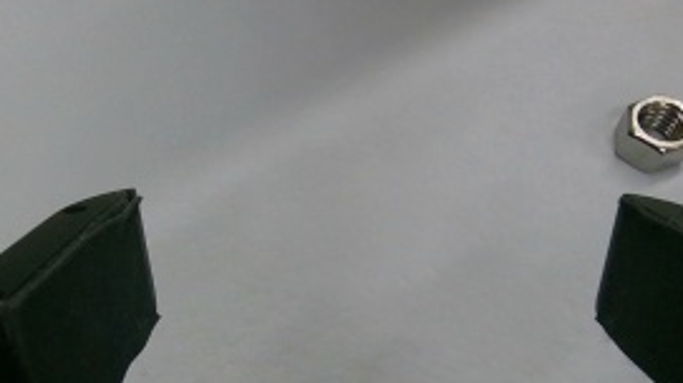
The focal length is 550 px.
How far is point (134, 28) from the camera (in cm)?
22.4
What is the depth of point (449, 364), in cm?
15.7
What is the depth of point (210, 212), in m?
0.185
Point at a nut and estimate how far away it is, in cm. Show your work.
Position in the image: (659, 127)
Opposite edges: (641, 167), (674, 99)
Apparent span = √((674 − 641)² + (167 − 99)²) = 76 px
True span ≈ 2.5 cm
Distance from the camera = focal length × true span ÷ apparent span = 550 × 2.5 ÷ 76 = 18.1 cm
